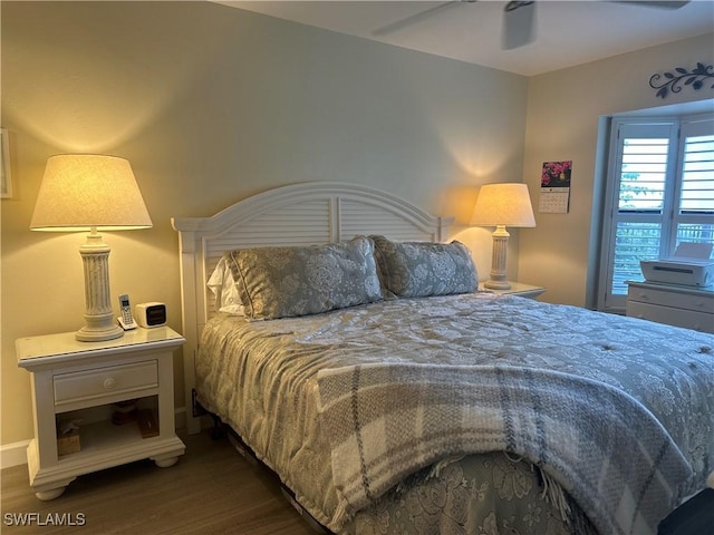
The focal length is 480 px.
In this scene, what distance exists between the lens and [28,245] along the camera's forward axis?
224 centimetres

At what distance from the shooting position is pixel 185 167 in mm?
2617

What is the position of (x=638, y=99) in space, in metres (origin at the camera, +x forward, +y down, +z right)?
(3.39, -1.18, 1.98)

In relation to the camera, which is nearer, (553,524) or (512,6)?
(553,524)

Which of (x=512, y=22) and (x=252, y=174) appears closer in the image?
(x=512, y=22)

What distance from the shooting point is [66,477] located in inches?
79.4

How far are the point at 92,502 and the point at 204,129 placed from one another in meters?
1.87

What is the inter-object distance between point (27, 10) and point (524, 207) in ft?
10.3

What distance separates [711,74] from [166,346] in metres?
3.55

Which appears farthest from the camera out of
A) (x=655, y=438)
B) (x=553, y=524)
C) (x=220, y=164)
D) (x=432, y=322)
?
(x=220, y=164)

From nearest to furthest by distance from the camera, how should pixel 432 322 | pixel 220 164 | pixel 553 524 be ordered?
pixel 553 524 → pixel 432 322 → pixel 220 164

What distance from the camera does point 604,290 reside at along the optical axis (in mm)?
3799

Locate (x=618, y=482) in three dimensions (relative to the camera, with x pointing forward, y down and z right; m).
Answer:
(1.24, 0.55, 0.67)

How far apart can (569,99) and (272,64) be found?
2.40 m

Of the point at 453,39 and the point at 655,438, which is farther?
the point at 453,39

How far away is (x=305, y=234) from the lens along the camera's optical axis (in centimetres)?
299

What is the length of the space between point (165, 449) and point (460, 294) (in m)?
1.90

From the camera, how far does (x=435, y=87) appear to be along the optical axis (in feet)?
11.7

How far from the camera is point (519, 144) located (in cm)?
413

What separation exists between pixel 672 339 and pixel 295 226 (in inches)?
79.1

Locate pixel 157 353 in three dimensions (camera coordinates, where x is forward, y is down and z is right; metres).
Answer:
(2.21, 0.40, -0.92)

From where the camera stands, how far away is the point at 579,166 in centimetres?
380

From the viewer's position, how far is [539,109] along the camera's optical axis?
13.3 feet
